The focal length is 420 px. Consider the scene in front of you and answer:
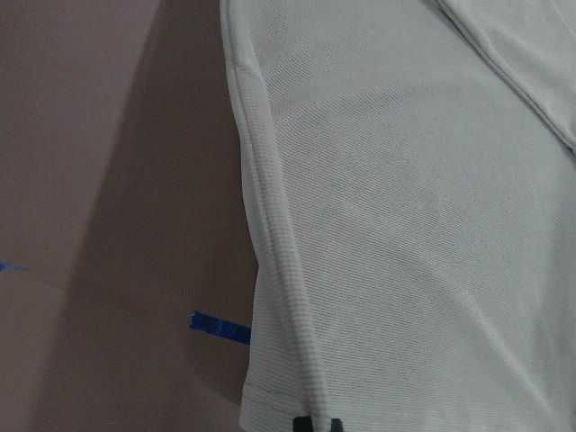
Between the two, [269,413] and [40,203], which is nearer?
[269,413]

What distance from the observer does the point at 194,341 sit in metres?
0.250

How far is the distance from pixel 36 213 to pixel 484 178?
35.4 centimetres

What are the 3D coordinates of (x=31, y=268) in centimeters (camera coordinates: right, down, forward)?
(-13.0, 2.6, 21.2)

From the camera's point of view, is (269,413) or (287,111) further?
(287,111)

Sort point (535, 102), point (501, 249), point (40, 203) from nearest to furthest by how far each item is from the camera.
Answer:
point (40, 203), point (501, 249), point (535, 102)

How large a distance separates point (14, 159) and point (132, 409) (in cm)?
14.7

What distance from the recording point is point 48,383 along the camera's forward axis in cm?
21.3

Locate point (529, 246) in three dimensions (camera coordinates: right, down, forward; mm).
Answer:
(237, 27, 411)

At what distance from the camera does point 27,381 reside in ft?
0.685

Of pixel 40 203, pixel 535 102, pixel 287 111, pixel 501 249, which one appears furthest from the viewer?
pixel 535 102

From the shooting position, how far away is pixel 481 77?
0.390 metres

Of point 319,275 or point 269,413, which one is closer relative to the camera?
point 269,413

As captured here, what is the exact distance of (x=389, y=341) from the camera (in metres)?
0.319

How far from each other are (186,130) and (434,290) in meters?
0.232

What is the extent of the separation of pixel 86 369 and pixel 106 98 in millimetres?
148

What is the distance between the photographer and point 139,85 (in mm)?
243

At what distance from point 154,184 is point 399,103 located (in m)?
0.206

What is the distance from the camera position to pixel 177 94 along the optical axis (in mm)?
253

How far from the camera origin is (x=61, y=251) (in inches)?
8.64

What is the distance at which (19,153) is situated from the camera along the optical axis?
0.698 feet

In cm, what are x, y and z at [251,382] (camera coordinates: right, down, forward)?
(-1.8, 7.9, 20.2)

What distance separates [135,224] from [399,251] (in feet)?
0.649
